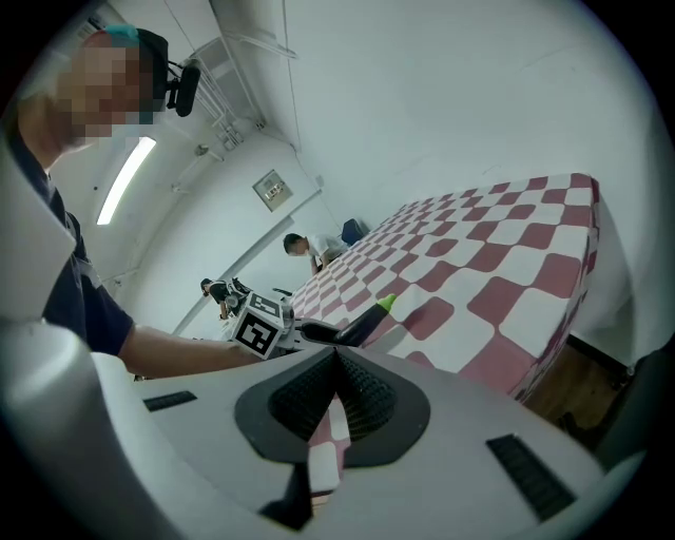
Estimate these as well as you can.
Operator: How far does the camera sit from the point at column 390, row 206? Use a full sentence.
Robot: The z-distance from the camera to the point at column 390, row 206 is 1232 mm.
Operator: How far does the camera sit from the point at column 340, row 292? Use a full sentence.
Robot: The z-distance from the camera to the point at column 340, row 292 is 581 mm.
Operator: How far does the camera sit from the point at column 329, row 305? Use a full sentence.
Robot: The z-distance from the camera to the point at column 329, row 305 is 549 mm.
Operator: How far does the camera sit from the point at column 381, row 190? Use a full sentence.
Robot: The z-distance from the camera to the point at column 381, row 190 is 1180 mm.
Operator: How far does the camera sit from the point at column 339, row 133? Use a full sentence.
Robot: The z-distance from the camera to the point at column 339, row 133 is 1019 mm.
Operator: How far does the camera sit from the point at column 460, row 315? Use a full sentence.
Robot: The z-distance from the camera to the point at column 460, row 315 is 206 mm.
